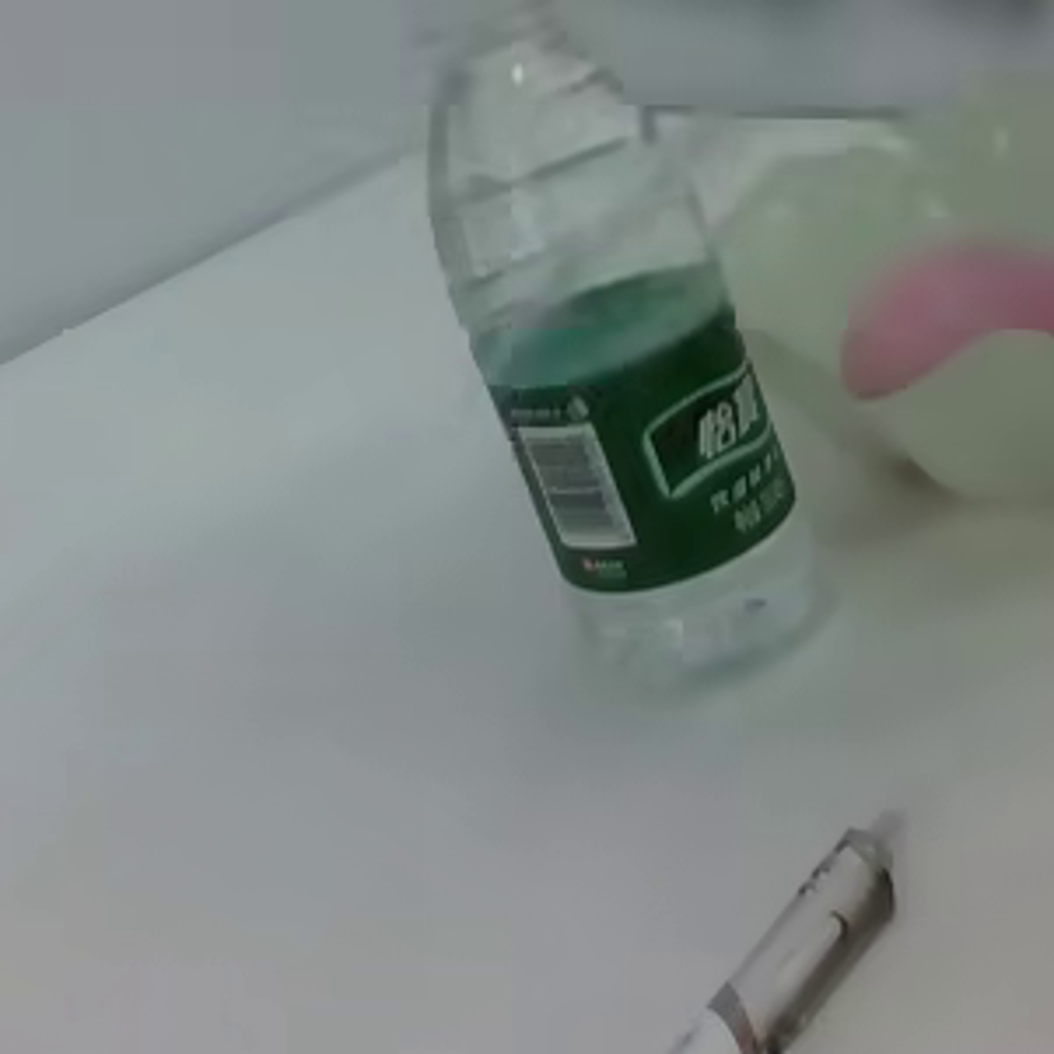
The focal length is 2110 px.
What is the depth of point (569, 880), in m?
0.431
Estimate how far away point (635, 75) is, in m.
0.969
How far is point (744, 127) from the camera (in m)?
0.896
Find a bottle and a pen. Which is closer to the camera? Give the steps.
Bottle: pixel (569, 229), depth ≈ 45.5 cm
Pen: pixel (758, 1017), depth ≈ 36.1 cm
Comparison: 36.1 < 45.5
Answer: pen
